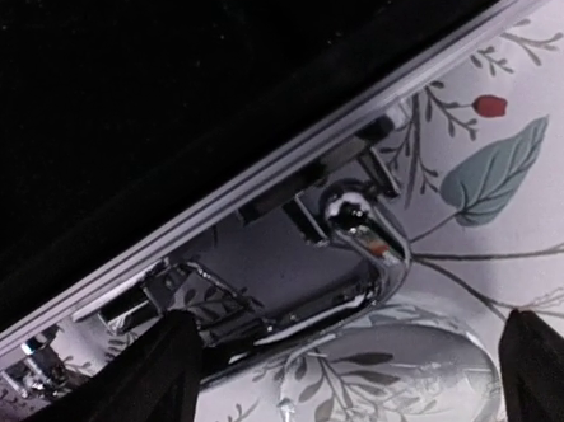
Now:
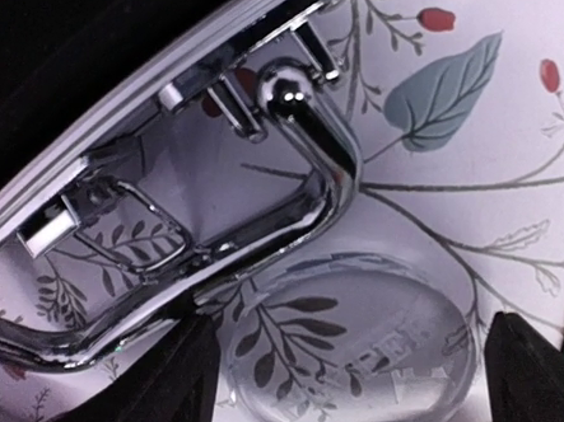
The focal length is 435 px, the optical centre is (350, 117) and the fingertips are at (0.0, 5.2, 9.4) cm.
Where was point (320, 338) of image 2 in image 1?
[375, 386]
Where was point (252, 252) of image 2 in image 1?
[311, 325]
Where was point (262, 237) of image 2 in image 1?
[319, 313]
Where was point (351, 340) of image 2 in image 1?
[403, 387]
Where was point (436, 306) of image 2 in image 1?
[478, 360]
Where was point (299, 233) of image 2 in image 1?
[351, 311]
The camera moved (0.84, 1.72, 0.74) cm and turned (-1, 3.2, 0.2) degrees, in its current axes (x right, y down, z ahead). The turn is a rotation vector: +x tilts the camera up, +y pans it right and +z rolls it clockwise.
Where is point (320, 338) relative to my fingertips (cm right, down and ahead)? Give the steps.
Same point in image 1: (375, 386)
Lens distortion: too large to triangulate
Estimated depth ≈ 9.7 cm
Right of the camera ≈ -0.7 cm
Down from the camera ≈ 5.4 cm
From the fingertips = (right, down, depth) − fingertips = (-0.7, 5.4, 9.7) − (0.0, 5.2, 9.4) = (-0.7, 0.2, 0.3) cm
Would the fingertips close on that exact spot? yes
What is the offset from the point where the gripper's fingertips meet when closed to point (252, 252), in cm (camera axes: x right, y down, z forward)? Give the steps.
Same point in image 1: (311, 325)
Lens distortion: too large to triangulate
Estimated depth ≈ 8.6 cm
Right of the camera = (x − centre x) × depth ÷ focal length = (252 − 350) × 8.6 ÷ 435 = -1.9 cm
Down from the camera = (y − centre y) × depth ÷ focal length = (252 − 117) × 8.6 ÷ 435 = 2.7 cm
From the fingertips = (right, down, depth) − fingertips = (-1.9, 2.7, 8.6) − (0.0, 5.2, 9.4) = (-1.9, -2.5, -0.8) cm
Would the fingertips close on that exact spot? no
